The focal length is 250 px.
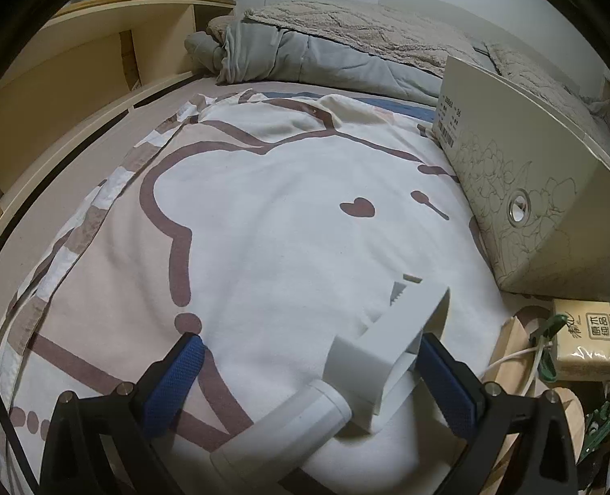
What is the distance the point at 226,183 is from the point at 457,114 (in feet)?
0.80

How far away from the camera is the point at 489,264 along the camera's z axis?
0.14 metres

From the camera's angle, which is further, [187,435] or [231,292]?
[231,292]

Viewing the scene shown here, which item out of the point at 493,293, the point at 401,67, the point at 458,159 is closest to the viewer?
the point at 493,293

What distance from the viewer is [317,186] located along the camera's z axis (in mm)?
181

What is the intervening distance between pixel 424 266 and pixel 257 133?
19.4 centimetres

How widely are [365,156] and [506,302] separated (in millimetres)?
176

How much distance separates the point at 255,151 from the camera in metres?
0.21

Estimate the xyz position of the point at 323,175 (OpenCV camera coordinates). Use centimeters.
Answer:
(1.5, -5.7, 19.3)

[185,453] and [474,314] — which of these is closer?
[185,453]

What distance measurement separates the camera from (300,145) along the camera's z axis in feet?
0.75

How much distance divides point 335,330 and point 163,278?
8.9 cm

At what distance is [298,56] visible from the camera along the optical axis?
0.44 meters

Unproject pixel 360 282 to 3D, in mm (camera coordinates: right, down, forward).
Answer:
(29, 18, 127)

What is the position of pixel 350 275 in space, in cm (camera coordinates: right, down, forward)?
(2.4, 1.5, 12.9)

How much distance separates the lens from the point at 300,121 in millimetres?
247

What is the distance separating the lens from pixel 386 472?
64mm

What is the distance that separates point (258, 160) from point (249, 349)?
157mm

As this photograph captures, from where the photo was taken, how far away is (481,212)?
167mm

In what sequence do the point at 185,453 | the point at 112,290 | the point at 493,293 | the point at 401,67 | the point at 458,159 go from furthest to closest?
the point at 401,67
the point at 458,159
the point at 493,293
the point at 112,290
the point at 185,453

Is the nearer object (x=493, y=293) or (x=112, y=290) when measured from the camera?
(x=112, y=290)

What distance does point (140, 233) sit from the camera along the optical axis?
12.7 centimetres

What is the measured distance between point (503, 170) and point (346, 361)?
17.3cm
